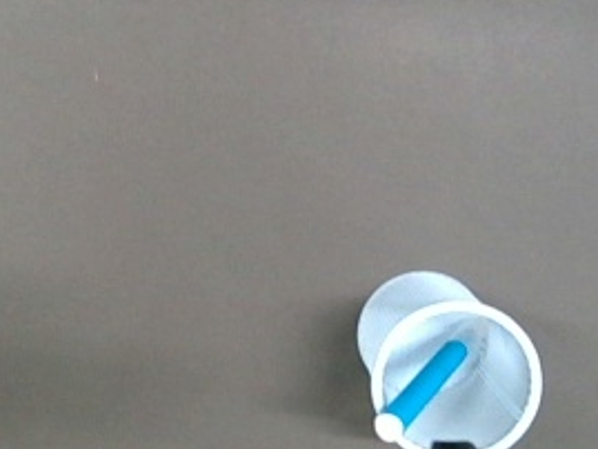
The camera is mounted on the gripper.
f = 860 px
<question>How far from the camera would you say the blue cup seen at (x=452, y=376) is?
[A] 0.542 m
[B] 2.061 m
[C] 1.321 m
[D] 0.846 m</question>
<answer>A</answer>
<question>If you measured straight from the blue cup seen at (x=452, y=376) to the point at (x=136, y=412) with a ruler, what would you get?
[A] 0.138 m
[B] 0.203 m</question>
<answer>B</answer>
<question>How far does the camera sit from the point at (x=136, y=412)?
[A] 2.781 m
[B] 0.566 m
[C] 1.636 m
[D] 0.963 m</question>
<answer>B</answer>
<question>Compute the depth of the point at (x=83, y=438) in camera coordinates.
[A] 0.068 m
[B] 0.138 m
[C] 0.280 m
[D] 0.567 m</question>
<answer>D</answer>
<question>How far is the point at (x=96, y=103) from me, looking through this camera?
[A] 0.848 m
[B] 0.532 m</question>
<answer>B</answer>
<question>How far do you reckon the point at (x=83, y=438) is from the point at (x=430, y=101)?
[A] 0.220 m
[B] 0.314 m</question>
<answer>B</answer>
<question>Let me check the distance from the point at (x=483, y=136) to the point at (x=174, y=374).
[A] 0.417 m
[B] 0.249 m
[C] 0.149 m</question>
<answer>B</answer>
